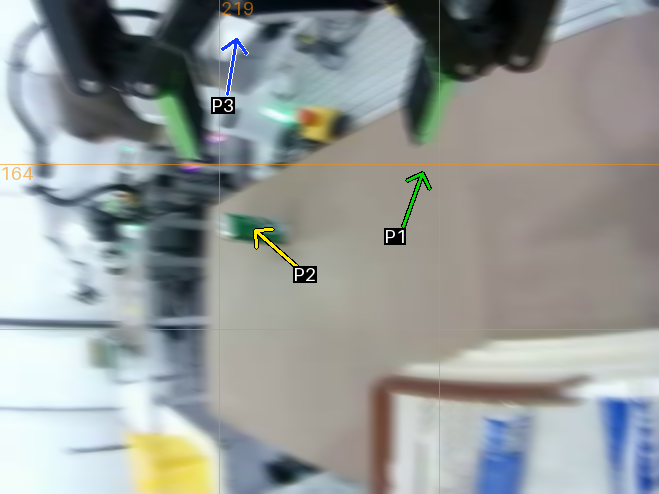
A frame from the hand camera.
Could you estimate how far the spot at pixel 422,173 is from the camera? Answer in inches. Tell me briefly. Close to 19.8 in.
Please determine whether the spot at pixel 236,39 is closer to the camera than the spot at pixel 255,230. no
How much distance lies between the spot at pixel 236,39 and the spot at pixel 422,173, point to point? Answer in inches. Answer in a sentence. I get 36.9 in.
